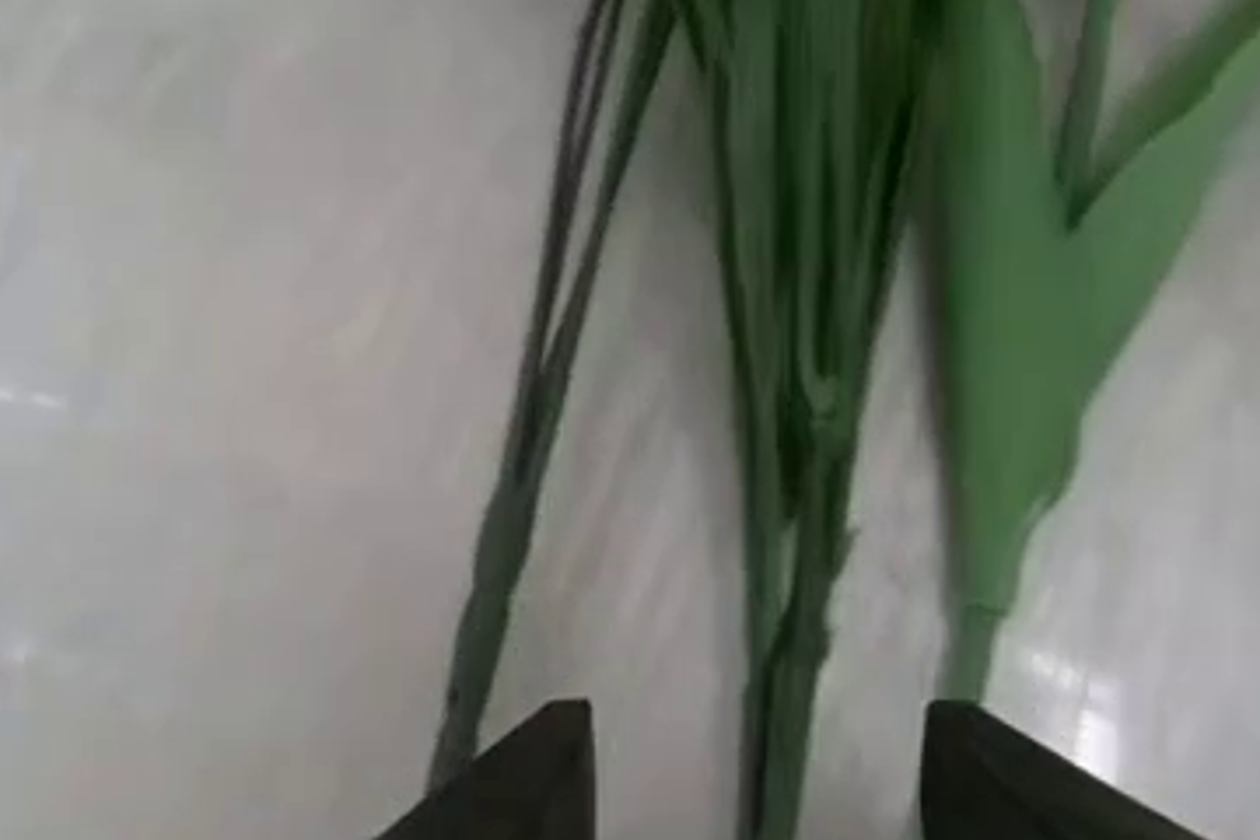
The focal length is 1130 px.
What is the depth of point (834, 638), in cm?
15.8
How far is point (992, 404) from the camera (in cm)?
15.6
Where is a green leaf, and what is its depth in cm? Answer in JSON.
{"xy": [1188, 113], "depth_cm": 16.3}
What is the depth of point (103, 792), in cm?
15.9
